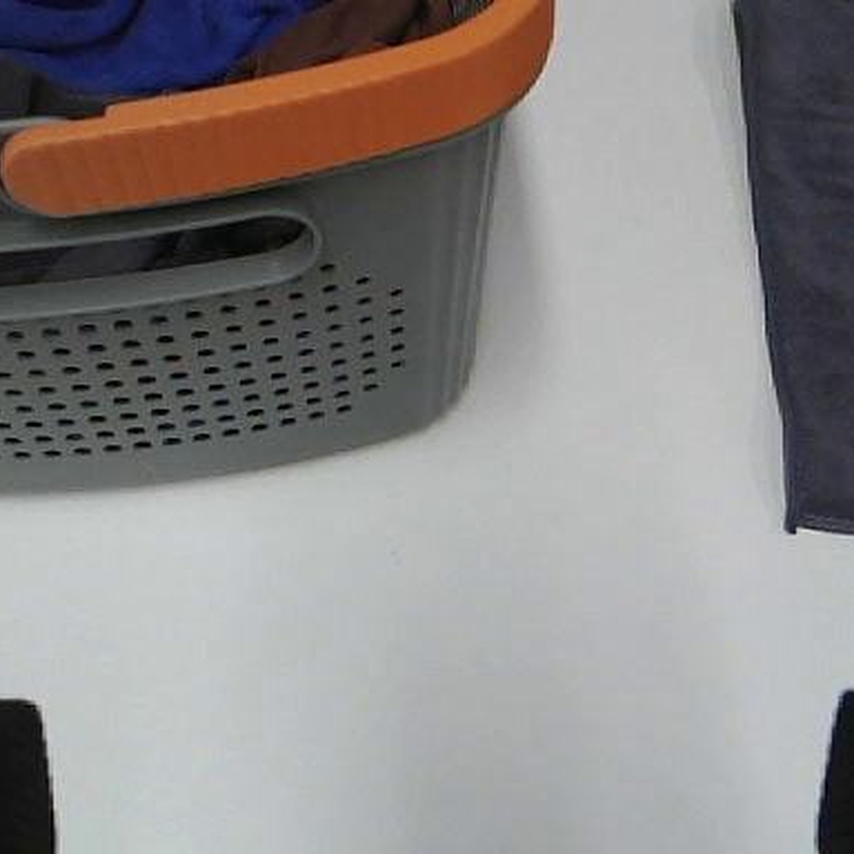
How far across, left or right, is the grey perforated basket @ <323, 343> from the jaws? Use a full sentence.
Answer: In the left-right direction, the grey perforated basket @ <323, 343> is displaced from the claw by 3.3 cm to the left.
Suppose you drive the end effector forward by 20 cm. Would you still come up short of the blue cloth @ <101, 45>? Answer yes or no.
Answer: Yes
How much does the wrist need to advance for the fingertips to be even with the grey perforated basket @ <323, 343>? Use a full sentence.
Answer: In the pointing direction, the distance still to close between the jaws and the grey perforated basket @ <323, 343> is 24.6 cm.
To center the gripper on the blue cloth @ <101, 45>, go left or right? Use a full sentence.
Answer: Aligning the TCP with the blue cloth @ <101, 45> requires a shift to the left.
